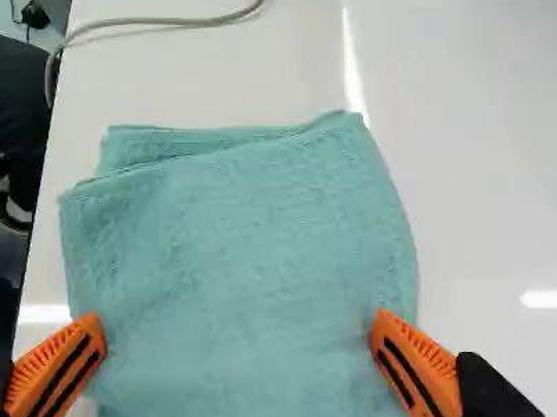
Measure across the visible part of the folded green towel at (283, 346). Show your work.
Actual size ≈ 16.5 cm
Endpoints: (88, 390), (414, 318)
Apparent size = √((414 − 88)² + (390 − 318)²) = 334 px
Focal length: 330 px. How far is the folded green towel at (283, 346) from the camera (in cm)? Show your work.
Distance = focal length × actual size ÷ apparent size = 330 × 16.5 ÷ 334 = 16.3 cm
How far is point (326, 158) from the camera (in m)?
0.203
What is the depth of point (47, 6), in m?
1.207
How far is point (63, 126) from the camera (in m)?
0.223
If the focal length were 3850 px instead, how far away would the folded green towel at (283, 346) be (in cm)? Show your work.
Distance = focal length × actual size ÷ apparent size = 3850 × 16.5 ÷ 334 = 190.2 cm
